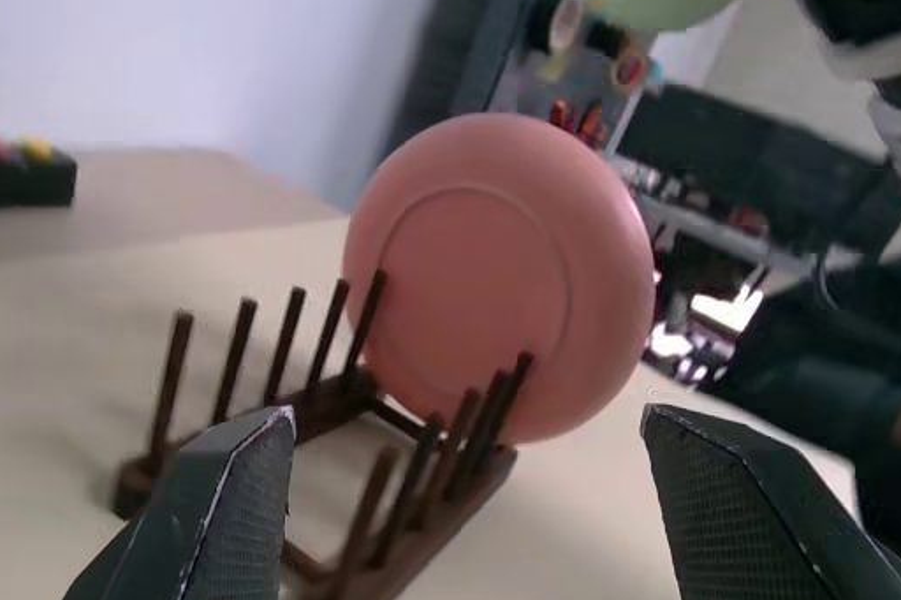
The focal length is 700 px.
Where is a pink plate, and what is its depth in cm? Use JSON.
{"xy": [504, 234], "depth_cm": 36.5}
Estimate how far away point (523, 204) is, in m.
0.355
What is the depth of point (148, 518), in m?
0.070
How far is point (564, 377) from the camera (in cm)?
36.7
